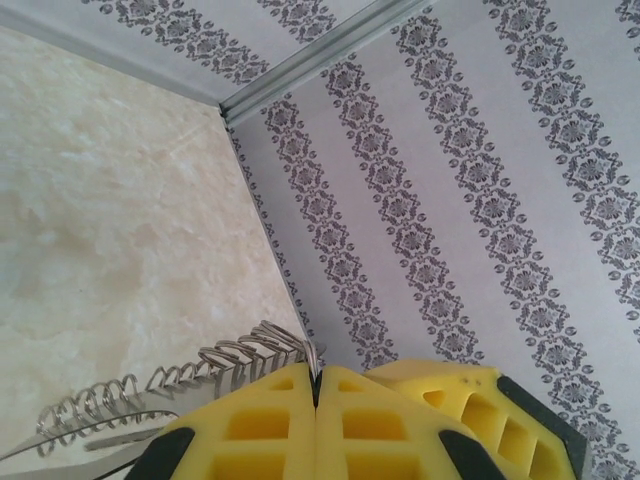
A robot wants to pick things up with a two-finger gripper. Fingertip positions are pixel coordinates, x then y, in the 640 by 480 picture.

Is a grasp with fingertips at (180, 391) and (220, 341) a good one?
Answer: No

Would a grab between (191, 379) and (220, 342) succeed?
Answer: No

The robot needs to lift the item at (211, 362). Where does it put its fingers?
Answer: [[195, 340], [207, 388]]

